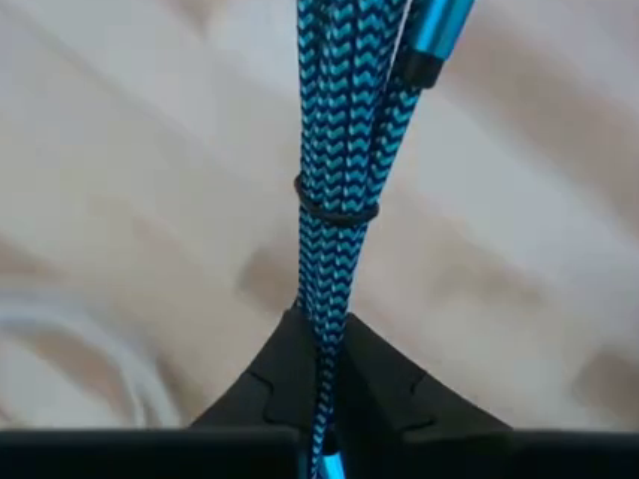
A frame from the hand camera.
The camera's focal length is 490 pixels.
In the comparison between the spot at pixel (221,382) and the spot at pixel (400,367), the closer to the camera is the spot at pixel (400,367).
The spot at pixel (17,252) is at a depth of 0.237 m.
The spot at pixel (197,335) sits 0.242 m from the camera.
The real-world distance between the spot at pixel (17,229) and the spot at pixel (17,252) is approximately 0.013 m.
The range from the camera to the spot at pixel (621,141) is 0.220 m.
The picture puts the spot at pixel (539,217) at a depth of 0.227 m.
